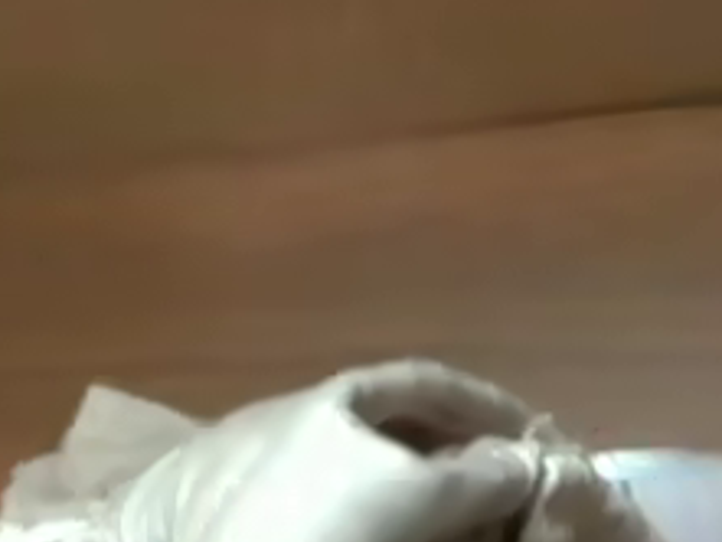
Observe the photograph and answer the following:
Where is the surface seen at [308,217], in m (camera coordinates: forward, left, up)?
(0.707, 0.037, 0.036)

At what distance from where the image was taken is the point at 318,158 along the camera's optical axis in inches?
28.80

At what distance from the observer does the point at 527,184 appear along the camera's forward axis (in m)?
0.684

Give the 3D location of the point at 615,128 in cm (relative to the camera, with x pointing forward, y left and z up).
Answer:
(69.3, -15.8, 9.1)

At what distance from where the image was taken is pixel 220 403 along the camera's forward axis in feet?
2.124

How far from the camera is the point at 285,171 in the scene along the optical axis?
2.398 ft

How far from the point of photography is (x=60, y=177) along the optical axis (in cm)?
77.4

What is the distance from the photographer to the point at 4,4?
608 millimetres

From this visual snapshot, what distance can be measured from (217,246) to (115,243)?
76 mm

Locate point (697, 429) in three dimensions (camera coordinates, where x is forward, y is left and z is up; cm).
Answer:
(58.3, -17.3, -8.2)

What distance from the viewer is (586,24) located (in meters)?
0.621

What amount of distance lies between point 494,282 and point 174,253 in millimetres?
216

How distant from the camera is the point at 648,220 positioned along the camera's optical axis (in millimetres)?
653

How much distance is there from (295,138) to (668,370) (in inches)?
11.13

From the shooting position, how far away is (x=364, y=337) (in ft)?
2.135
